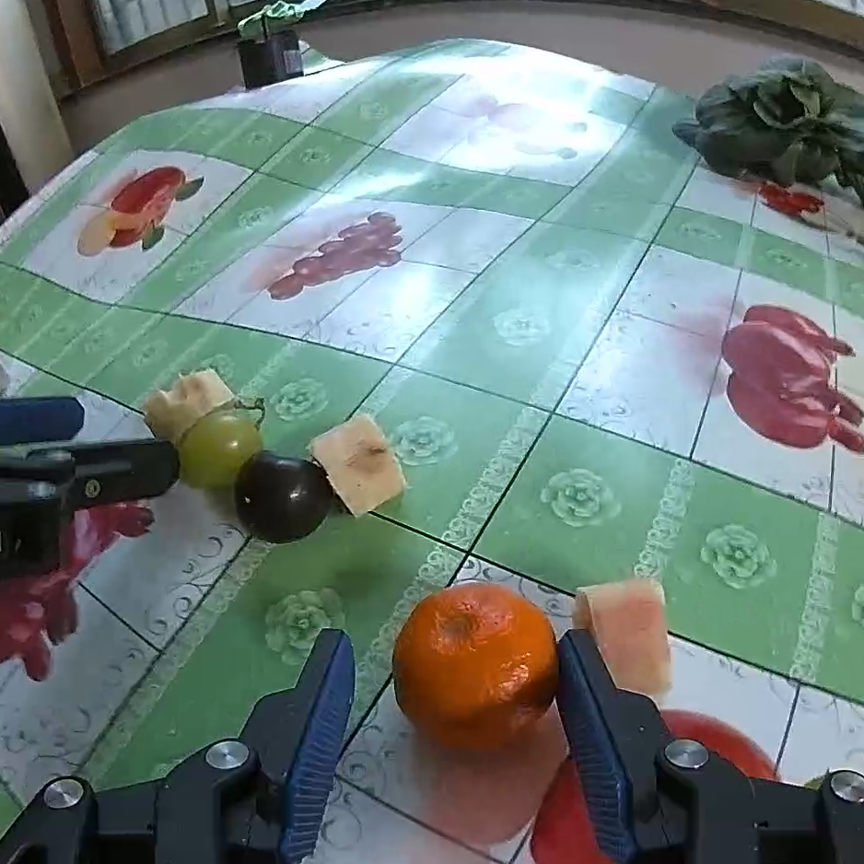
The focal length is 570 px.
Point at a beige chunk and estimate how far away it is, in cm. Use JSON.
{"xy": [355, 457], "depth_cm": 15.0}
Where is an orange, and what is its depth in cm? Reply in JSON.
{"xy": [472, 652], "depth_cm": 10.3}
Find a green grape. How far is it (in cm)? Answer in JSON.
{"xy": [221, 440], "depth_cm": 16.5}
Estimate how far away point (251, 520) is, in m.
0.155
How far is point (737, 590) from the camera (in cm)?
13.9
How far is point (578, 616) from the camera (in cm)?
12.6
